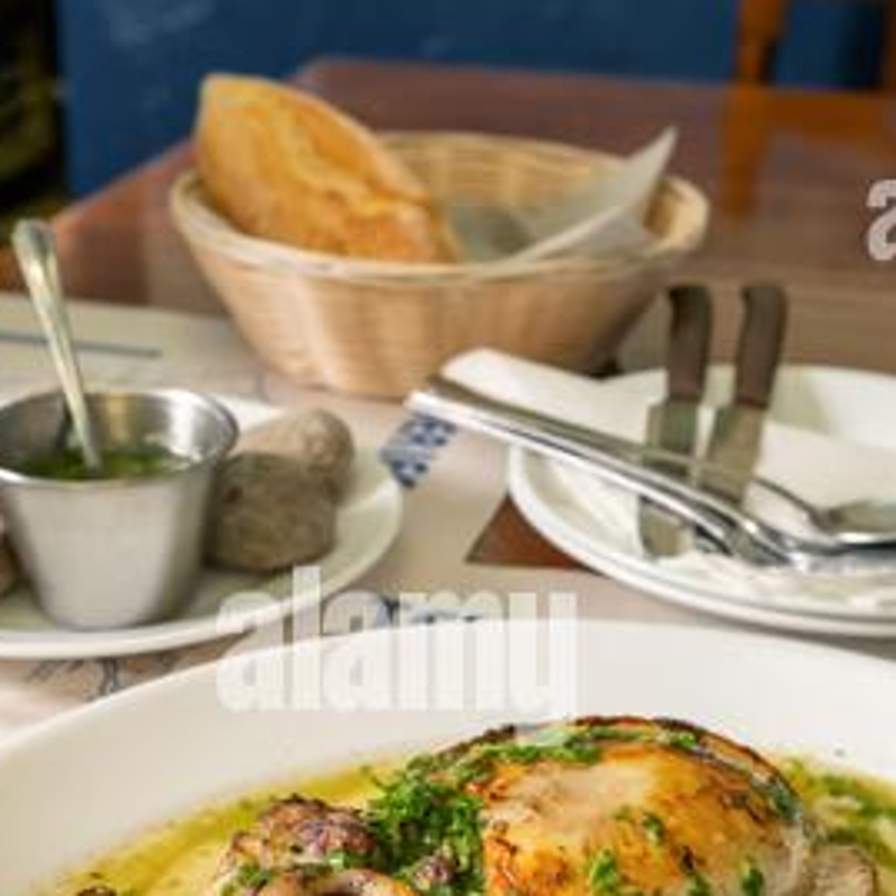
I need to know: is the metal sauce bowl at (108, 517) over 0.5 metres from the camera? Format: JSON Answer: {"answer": true}
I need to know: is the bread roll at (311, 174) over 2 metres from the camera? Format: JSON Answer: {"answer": false}
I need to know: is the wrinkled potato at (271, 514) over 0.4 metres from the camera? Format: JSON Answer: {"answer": true}
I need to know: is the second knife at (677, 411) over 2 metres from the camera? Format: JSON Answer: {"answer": false}
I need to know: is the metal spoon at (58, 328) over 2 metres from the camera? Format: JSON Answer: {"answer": false}
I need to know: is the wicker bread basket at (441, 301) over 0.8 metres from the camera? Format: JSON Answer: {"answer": true}
